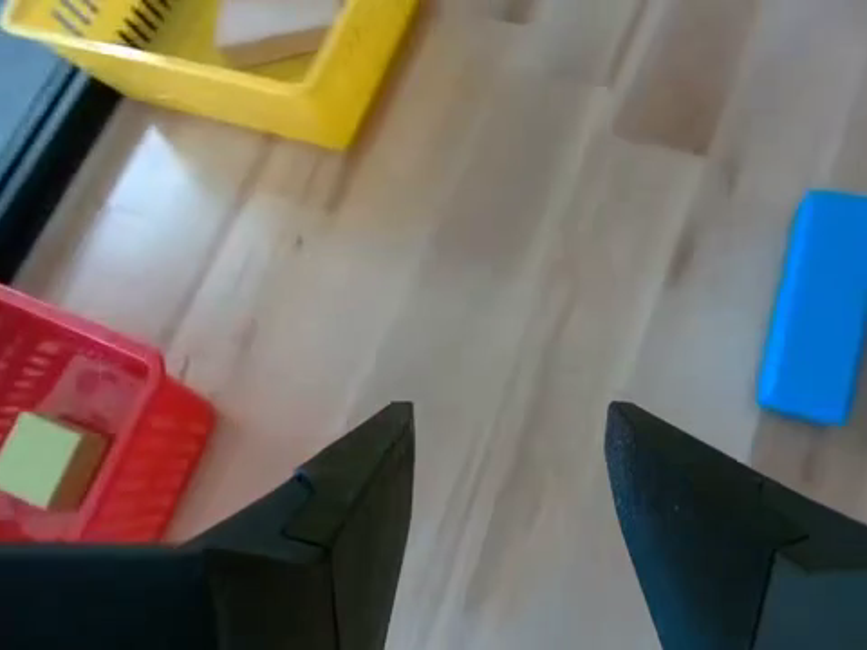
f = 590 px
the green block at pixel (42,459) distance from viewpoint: 221 millimetres
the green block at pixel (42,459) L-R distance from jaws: left 173 millimetres
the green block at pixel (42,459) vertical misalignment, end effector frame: down 67 millimetres
